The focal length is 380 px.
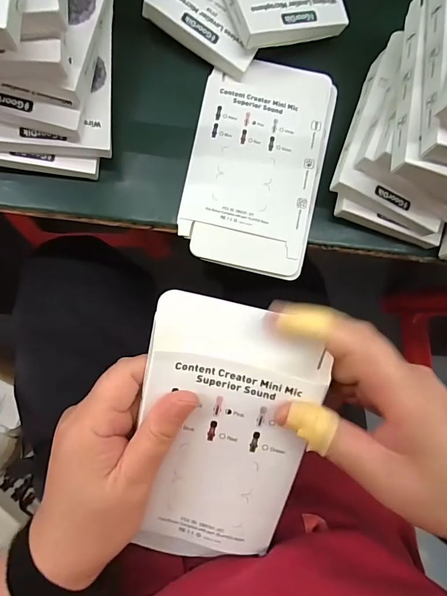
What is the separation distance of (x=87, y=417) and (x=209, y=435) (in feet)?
0.239

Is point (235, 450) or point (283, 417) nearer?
point (283, 417)

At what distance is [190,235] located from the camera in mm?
338

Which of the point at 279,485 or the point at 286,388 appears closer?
the point at 286,388

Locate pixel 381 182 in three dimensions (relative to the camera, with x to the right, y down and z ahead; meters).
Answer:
(0.133, -0.098, 0.317)

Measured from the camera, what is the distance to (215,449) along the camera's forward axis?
23.1cm

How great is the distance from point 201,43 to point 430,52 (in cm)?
18.6

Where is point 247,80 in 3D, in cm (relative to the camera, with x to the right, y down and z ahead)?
(2.2, -20.4, 35.2)

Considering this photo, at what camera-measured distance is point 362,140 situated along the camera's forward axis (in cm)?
31.6

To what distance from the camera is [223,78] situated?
353 mm

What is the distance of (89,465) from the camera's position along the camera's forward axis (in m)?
0.205

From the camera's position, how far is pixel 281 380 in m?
0.216

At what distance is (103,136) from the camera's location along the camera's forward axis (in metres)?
0.310

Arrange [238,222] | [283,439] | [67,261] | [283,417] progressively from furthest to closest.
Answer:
[67,261]
[238,222]
[283,439]
[283,417]

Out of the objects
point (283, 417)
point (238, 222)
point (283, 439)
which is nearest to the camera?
point (283, 417)

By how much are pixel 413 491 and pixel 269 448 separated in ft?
0.257

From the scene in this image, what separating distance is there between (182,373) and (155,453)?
0.047m

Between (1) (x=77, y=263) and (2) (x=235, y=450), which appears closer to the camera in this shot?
(2) (x=235, y=450)

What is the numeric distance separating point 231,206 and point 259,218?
28 mm

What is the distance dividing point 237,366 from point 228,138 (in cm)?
22.6

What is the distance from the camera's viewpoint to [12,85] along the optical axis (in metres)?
0.279

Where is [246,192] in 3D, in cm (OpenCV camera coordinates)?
(2.1, -9.7, 34.3)

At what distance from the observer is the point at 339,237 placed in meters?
0.358
